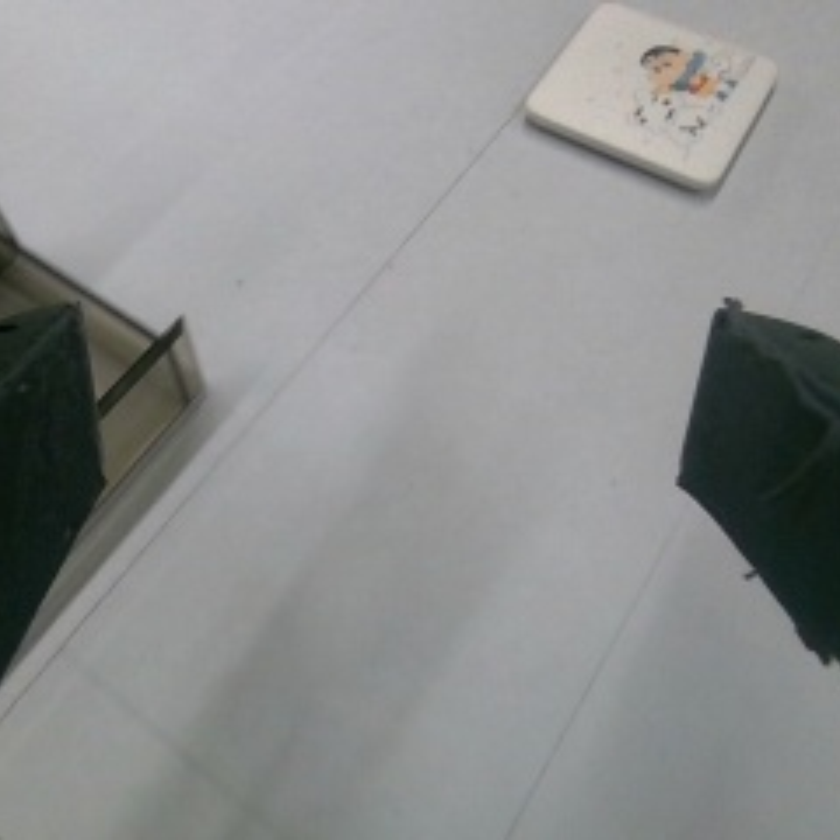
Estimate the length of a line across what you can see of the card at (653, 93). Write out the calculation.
True size ≈ 5.9 cm
Edges: (561, 54), (748, 133)
Size in pixels = √((748 - 561)² + (133 - 54)²) = 203 px
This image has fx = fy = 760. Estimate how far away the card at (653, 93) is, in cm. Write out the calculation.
Depth = focal length · true size / size in pixels = 760 · 5.9 / 203 = 22.1 cm
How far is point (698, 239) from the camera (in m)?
0.20
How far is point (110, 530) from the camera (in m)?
0.17
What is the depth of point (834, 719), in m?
0.15
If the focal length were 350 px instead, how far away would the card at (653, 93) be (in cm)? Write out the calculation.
Depth = focal length · true size / size in pixels = 350 · 5.9 / 203 = 10.2 cm
